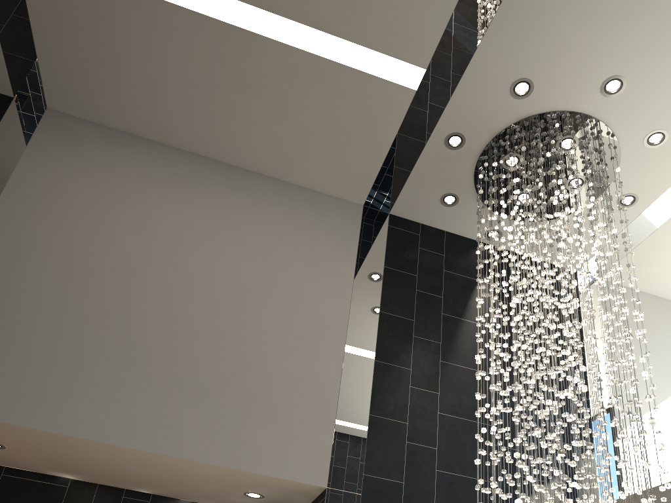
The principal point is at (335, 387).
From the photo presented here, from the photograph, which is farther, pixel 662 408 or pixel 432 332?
pixel 662 408

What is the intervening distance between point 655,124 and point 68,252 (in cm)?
514

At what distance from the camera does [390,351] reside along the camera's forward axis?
5.36 m

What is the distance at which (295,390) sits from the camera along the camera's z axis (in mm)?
4910

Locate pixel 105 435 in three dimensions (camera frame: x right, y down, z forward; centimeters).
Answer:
(-175, 37, 430)

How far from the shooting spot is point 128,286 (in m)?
4.87

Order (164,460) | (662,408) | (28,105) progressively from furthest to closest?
(662,408) → (28,105) → (164,460)

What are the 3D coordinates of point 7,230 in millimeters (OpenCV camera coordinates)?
(-2769, -1320, 4771)

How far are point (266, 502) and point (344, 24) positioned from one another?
404 centimetres

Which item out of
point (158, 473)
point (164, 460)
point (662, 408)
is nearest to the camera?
point (164, 460)

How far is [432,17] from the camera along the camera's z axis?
4.28 metres

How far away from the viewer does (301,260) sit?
5506 millimetres

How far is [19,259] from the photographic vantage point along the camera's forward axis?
4.69 metres

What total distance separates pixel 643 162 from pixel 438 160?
186cm

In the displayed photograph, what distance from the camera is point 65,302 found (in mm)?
4650

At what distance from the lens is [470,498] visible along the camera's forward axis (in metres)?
4.95

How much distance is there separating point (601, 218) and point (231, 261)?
3790 mm

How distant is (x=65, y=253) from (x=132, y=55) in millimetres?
1792

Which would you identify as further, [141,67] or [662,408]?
[662,408]

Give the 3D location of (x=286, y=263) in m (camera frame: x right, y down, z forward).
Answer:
(-0.47, -1.19, 5.45)

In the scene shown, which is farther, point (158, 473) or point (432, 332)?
point (432, 332)

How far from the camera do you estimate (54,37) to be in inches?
188

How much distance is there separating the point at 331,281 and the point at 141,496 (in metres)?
2.77
